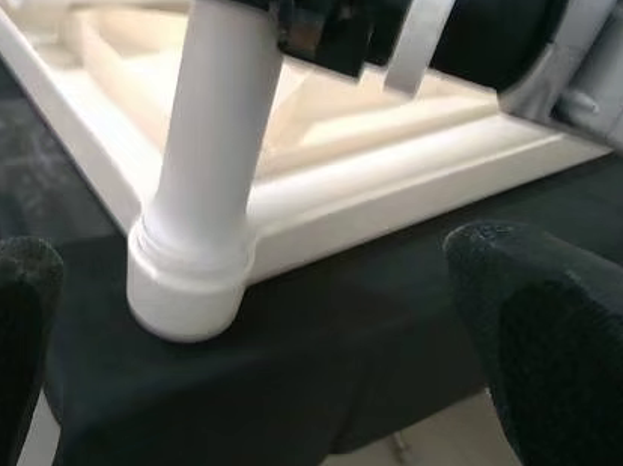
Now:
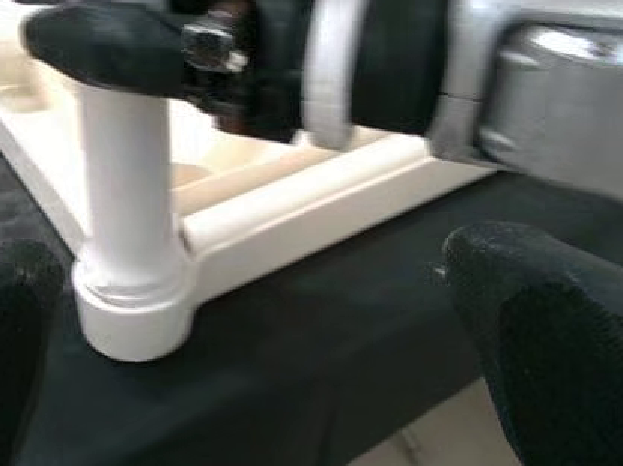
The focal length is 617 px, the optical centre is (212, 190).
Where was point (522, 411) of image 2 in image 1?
on the gripper
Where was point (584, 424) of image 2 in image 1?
on the gripper
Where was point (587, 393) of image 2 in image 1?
on the gripper
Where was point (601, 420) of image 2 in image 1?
on the gripper
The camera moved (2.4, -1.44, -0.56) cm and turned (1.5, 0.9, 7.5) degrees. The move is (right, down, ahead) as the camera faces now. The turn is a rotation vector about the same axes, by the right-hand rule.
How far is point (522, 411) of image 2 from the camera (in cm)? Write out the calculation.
In image 1: it moves with the camera, so can't triangulate
Depth by eye ~ 8.0 cm
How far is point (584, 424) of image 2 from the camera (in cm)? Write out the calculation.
In image 1: it moves with the camera, so can't triangulate
Depth by eye ~ 6.8 cm
